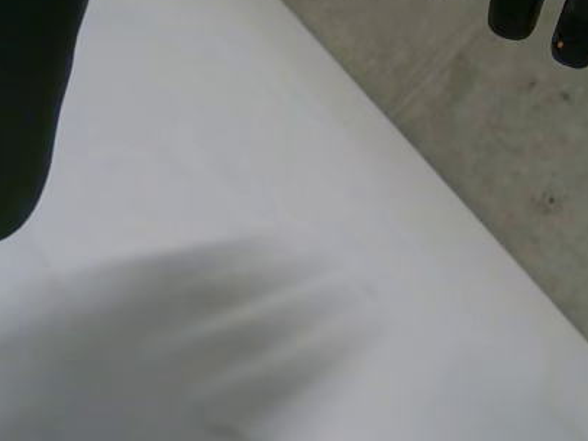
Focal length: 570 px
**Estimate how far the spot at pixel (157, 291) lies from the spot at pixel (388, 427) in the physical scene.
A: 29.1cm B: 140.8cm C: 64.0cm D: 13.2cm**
D

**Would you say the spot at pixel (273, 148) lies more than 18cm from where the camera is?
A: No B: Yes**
B

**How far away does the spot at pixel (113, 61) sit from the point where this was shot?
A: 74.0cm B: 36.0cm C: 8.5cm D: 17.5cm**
B

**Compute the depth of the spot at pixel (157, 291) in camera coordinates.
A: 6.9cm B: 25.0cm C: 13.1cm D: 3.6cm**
B

